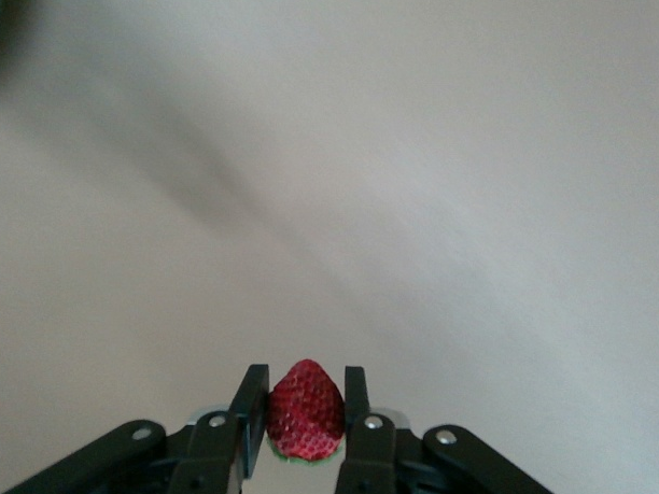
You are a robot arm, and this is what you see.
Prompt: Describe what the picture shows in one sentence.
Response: A black two-fingered gripper holds a red strawberry in front of a plain, pale grey surface with soft shadows.

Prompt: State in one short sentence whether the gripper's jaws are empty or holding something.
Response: The gripper's jaws are holding something.

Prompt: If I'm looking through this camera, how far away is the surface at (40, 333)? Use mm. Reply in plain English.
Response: Somewhere near 304 millimeters.

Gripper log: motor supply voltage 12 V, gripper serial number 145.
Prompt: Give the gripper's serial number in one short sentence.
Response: The gripper's serial number is 145.

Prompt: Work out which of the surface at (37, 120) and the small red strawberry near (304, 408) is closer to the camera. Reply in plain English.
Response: Should be the small red strawberry near (304, 408).

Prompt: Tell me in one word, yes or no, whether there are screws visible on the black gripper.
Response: Yes

